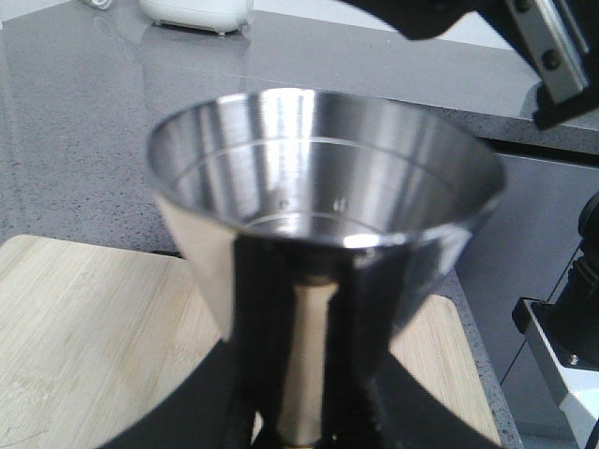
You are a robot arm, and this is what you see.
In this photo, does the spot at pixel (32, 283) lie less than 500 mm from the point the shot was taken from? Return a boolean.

true

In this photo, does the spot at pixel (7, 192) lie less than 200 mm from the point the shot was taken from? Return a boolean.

false

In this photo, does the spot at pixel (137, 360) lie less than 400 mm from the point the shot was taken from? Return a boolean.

true

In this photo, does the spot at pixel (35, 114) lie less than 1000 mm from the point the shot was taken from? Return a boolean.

true

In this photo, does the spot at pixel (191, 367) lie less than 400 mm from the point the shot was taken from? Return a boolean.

true

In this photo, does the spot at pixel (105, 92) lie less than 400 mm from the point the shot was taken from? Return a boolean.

false

